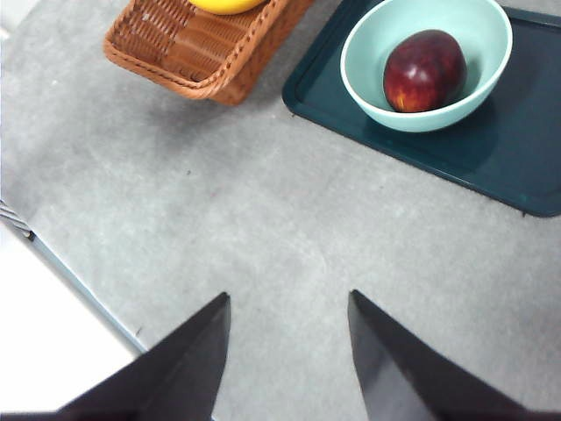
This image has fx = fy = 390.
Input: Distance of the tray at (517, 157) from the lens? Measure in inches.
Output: It's 11.6 inches away.
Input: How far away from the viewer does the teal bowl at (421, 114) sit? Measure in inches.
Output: About 10.7 inches.
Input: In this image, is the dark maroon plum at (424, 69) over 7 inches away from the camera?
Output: yes
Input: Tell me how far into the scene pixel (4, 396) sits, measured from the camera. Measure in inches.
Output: 15.1 inches, roughly.
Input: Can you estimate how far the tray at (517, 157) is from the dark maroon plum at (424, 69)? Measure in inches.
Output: 3.8 inches
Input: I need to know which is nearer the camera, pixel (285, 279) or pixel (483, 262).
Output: Pretty sure it's pixel (483, 262).
